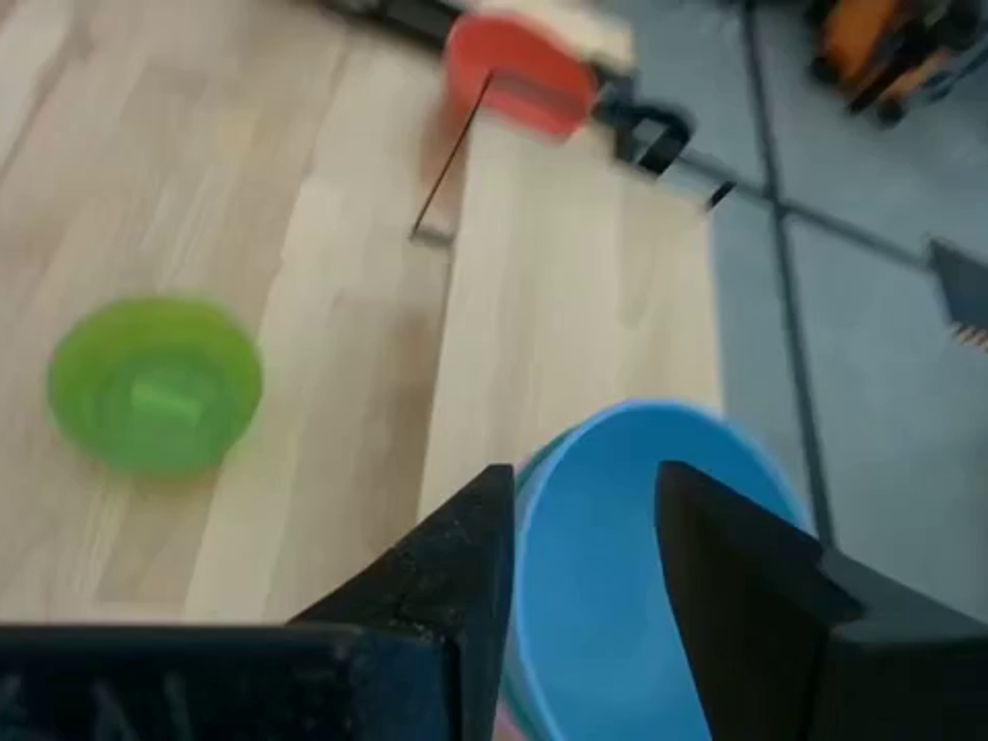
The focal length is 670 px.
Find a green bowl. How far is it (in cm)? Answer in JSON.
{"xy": [155, 373], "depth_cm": 44.5}
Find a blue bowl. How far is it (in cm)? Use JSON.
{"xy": [600, 680], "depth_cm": 28.4}
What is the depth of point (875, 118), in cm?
288.3
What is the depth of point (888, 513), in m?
1.869
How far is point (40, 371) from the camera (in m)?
0.419
